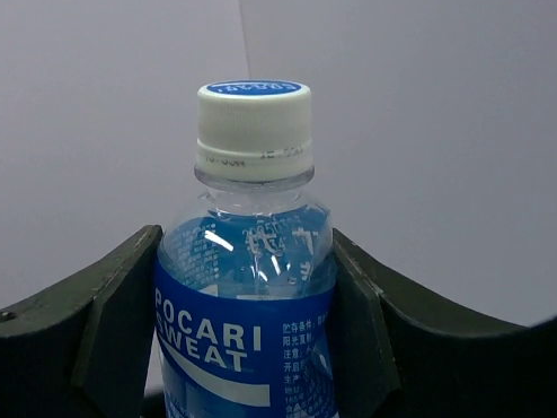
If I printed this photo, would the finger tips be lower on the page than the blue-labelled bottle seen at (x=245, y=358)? no
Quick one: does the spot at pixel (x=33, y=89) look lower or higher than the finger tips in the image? higher
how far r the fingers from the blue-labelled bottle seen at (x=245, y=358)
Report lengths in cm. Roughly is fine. approx 5 cm
